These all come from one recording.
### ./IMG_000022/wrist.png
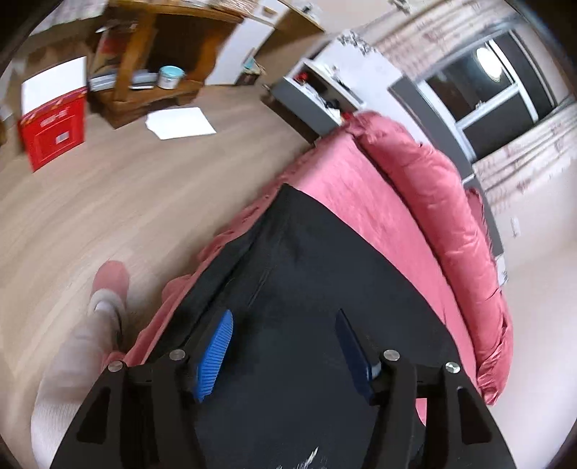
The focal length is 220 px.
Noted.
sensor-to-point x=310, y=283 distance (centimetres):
23.5
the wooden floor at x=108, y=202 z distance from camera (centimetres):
53.0
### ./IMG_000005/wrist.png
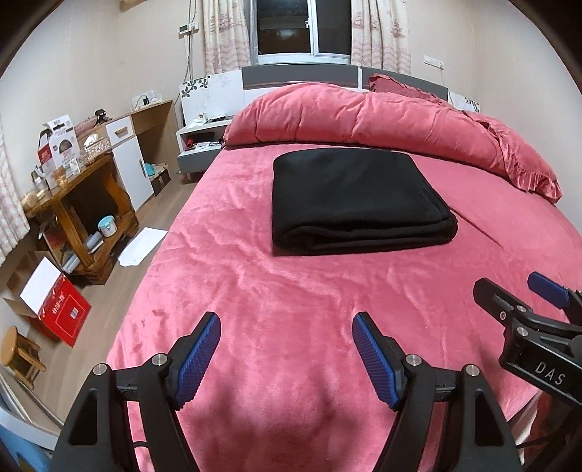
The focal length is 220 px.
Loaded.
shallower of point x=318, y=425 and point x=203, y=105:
point x=318, y=425
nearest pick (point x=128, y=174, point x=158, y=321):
point x=158, y=321
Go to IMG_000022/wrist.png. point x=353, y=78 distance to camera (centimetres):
120.2
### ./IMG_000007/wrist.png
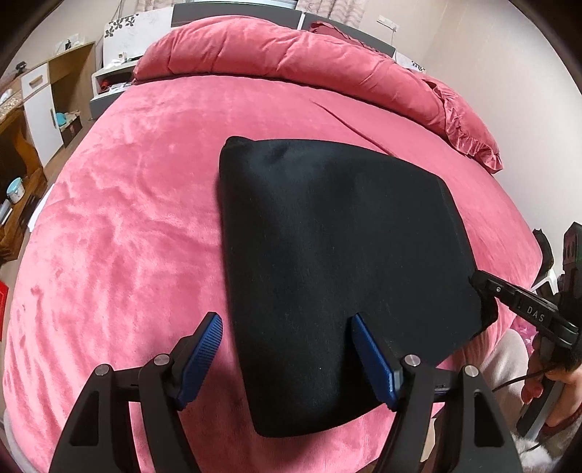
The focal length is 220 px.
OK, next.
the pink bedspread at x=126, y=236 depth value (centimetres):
17.0
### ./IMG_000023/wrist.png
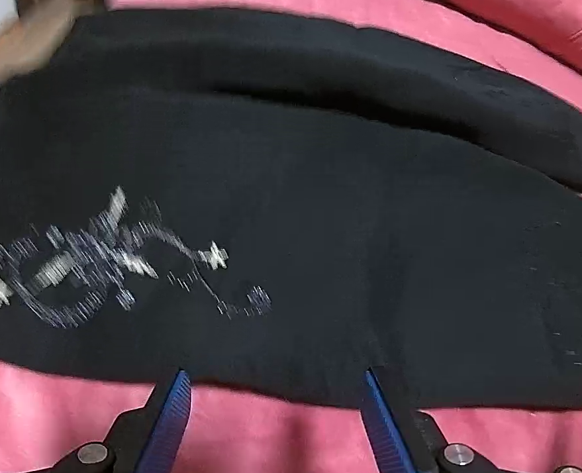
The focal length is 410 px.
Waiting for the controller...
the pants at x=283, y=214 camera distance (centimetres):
22.9
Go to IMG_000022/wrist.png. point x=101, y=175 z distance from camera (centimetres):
53.5
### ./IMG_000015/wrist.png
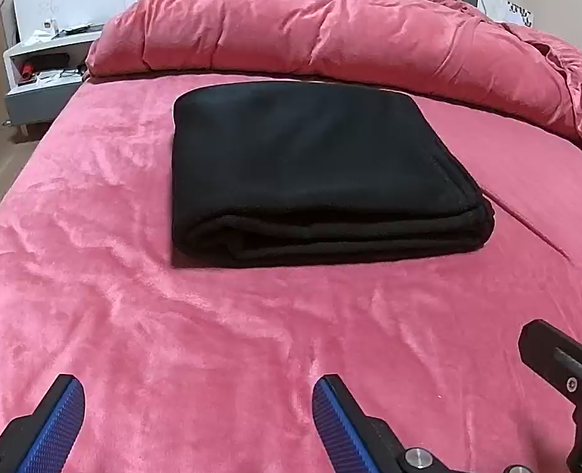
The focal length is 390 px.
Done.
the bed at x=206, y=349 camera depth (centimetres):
24.1
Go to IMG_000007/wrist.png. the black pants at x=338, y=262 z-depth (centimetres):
13.6
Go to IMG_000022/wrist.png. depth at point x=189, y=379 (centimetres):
6.2
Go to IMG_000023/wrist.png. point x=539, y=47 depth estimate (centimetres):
58.5
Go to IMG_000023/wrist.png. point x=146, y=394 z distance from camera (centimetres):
16.7
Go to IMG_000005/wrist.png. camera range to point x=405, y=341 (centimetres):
20.7
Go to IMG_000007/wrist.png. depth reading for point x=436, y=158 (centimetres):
46.9
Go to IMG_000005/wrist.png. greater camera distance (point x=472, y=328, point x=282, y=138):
point x=282, y=138
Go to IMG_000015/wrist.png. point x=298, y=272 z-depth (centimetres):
30.7
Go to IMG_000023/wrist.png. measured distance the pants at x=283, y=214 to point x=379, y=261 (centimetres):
6.0
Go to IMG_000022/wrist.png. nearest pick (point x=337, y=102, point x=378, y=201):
point x=378, y=201
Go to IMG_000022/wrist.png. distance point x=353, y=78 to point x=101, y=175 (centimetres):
165.7
